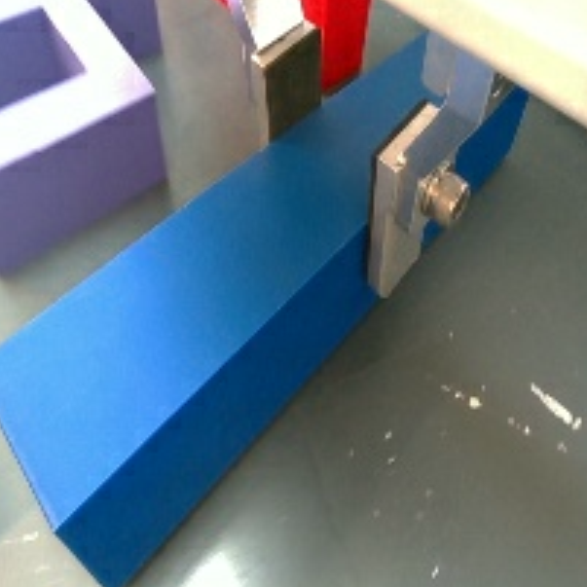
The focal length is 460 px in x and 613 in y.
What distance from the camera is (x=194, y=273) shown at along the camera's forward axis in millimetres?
111

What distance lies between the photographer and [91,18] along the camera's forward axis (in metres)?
0.18

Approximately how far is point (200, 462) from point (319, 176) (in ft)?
0.22

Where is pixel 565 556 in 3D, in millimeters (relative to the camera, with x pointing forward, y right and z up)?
(123, 77, -56)

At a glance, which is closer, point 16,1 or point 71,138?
point 71,138

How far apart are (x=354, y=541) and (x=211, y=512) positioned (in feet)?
0.13

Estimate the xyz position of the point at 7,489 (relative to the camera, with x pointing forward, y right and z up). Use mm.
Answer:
(127, -79, -41)

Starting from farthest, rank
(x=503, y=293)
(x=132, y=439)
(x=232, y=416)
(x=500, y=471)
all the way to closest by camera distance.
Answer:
(x=503, y=293), (x=500, y=471), (x=232, y=416), (x=132, y=439)

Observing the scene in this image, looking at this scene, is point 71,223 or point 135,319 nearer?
point 135,319

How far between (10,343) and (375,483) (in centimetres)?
9.7

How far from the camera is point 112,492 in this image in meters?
0.09

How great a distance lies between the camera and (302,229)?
119mm

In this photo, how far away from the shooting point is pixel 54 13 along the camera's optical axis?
18.5cm

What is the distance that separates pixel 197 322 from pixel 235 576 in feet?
0.17

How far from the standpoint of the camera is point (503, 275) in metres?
0.17

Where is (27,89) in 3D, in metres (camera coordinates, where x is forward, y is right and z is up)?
(0.200, -0.113, 0.065)

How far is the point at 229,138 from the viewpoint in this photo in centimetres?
20.1

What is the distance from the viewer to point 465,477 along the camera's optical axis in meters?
0.13

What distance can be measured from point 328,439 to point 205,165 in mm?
103

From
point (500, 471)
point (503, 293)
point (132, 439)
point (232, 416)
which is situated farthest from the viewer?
point (503, 293)

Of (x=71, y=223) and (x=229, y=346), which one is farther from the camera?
(x=71, y=223)

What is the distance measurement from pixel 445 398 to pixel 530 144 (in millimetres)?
120

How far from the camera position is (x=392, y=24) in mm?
254
